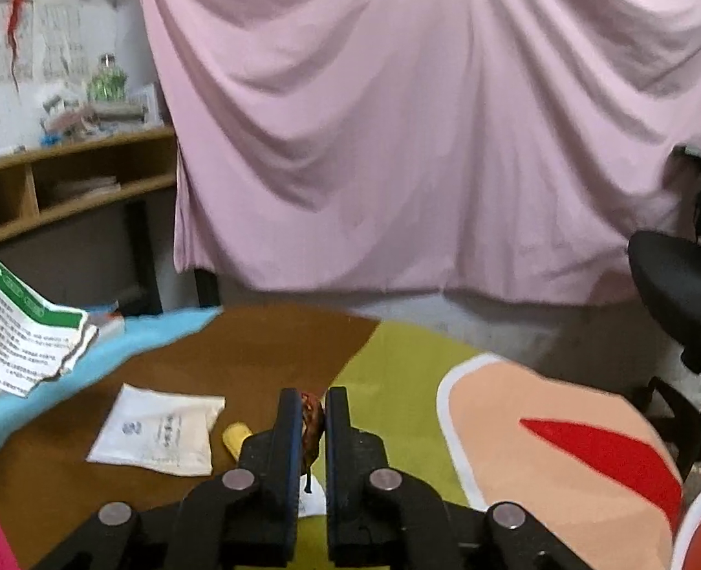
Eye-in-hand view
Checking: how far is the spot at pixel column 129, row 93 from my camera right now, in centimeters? Somewhere near 97.3 cm.
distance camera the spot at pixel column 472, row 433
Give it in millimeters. I'd say 187 mm.
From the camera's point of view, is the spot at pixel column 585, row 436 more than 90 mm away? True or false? True
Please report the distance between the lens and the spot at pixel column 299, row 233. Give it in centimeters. Looks like 102.3 cm.
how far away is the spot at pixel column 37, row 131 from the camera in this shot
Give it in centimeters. 83.2 cm or so.
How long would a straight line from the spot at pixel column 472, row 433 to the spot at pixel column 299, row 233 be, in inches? Looks like 34.8 in.
